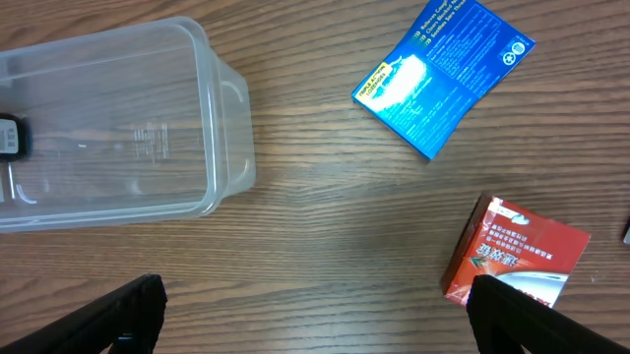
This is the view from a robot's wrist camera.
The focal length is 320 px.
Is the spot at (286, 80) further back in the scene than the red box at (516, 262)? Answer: yep
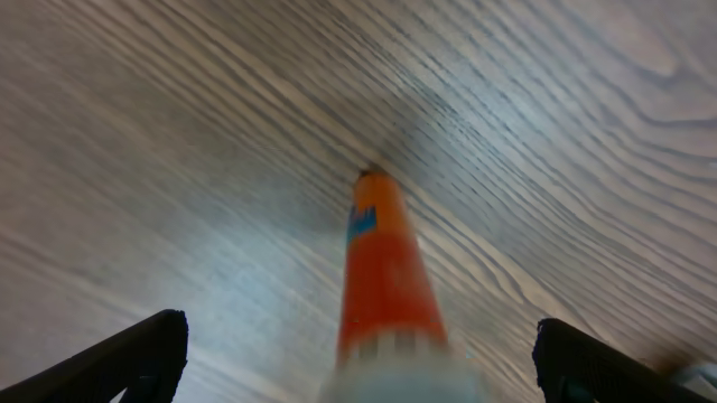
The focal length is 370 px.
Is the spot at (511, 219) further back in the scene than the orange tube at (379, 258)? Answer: yep
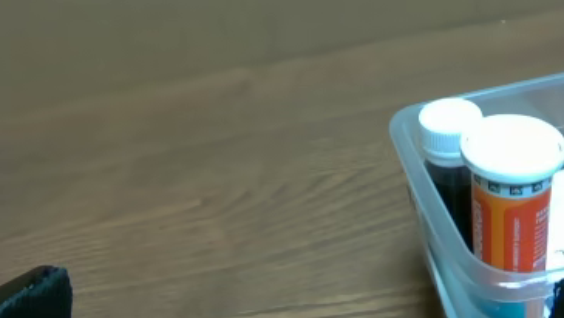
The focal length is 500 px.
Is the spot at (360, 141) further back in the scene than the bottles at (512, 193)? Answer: yep
